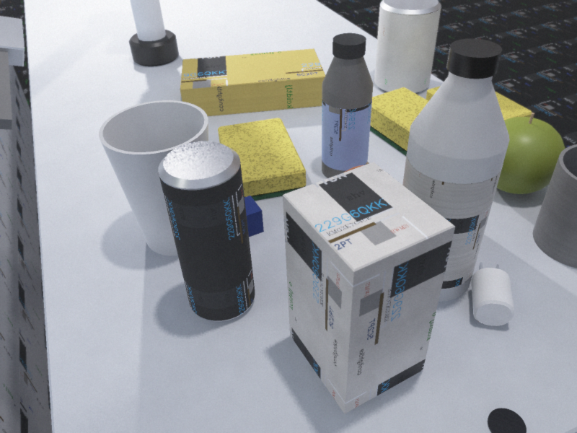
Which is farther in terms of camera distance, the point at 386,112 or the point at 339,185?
the point at 386,112

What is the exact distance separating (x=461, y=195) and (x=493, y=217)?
0.537 feet

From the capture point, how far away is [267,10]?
0.966 meters

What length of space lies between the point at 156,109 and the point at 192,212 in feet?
0.510

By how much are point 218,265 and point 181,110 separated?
6.13 inches

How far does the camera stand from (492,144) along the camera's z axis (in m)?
0.322

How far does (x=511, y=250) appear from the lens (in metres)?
0.448

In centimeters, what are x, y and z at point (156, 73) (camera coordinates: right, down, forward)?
(-19.6, -21.3, 76.3)

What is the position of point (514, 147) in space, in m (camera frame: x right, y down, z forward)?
(0.205, -0.062, 0.466)

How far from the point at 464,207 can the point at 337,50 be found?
0.196m

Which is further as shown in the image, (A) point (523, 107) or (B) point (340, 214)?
(A) point (523, 107)

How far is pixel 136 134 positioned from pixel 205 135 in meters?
0.078

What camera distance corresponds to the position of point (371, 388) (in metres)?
0.333

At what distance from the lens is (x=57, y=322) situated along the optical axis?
0.403 meters

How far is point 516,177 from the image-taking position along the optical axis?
0.473 m

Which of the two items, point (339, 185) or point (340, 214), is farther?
point (339, 185)

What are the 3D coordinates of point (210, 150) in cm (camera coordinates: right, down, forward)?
(-5.2, -4.3, 33.9)

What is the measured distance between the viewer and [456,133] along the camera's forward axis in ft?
1.047

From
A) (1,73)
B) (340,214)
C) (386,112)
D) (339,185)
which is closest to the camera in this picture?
(340,214)

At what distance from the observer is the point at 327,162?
0.528 meters

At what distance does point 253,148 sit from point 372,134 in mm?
153

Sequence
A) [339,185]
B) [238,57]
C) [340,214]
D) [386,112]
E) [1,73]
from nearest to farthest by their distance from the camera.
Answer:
1. [340,214]
2. [339,185]
3. [1,73]
4. [386,112]
5. [238,57]

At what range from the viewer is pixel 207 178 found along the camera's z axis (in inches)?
12.38
